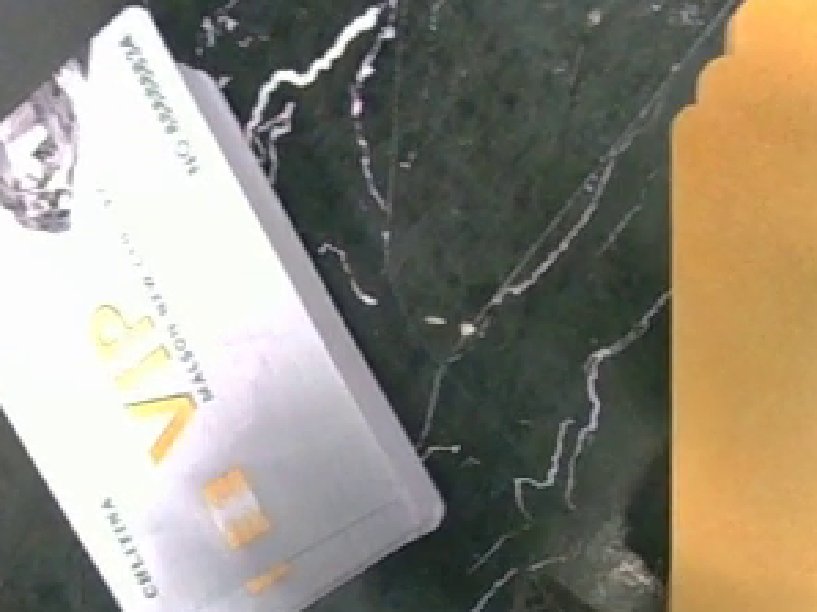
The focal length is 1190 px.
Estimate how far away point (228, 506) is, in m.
0.185
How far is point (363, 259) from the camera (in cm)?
19.2
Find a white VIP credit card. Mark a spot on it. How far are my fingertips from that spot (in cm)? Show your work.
Where the fingertips would meet: at (258, 598), depth ≈ 14.9 cm
White VIP credit card: at (130, 289), depth ≈ 18.8 cm
Forward = object depth - fingertip depth = 18.8 - 14.9 = 3.9 cm
Right of the fingertips ≈ -2.1 cm
Down from the fingertips ≈ -4.4 cm
Distance = √(forward² + right² + down²) = √(3.9² + (-2.1)² + (-4.4)²) = 6.2 cm
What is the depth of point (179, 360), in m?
0.185
